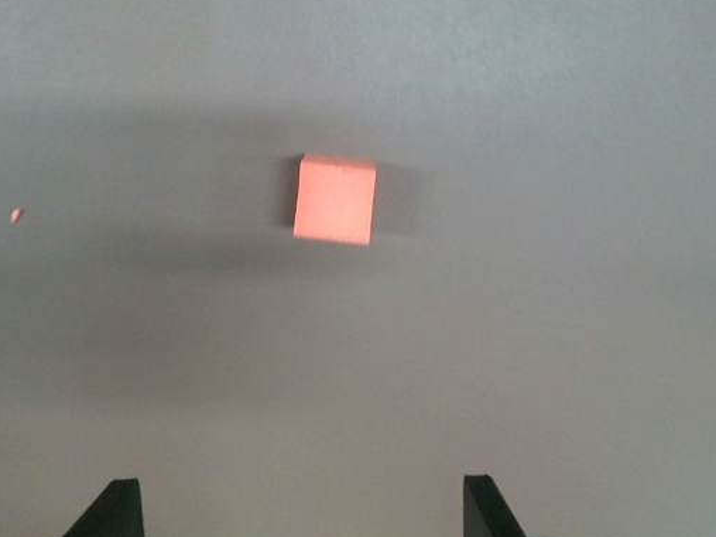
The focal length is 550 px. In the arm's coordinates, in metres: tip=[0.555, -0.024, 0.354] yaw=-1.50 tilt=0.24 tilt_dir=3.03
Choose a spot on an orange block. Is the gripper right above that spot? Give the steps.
Orange block: at (333, 201)
Spot straight below the gripper: (338, 231)
Error right in the image ≈ -0.003 m
Error up in the image ≈ 0.024 m
Image right, in the arm's axes = (cos(yaw), sin(yaw)) = (cos(-1.50), sin(-1.50)) = (0.071, -0.997)
Image up, in the arm's axes = (-sin(yaw), cos(yaw)) = (0.997, 0.071)
Move = error right × image right + error up × image up = -0.003 × (0.071, -0.997) + 0.024 × (0.997, 0.071) = (0.024, 0.005) m
New position = tip + move = (0.555, -0.024) + (0.024, 0.005) = (0.579, -0.019) m
Length of the move = √(0.024² + 0.005²) = 0.025 m
Lined up (within 0.02 m)? 0.025 ≥ 0.02, so no
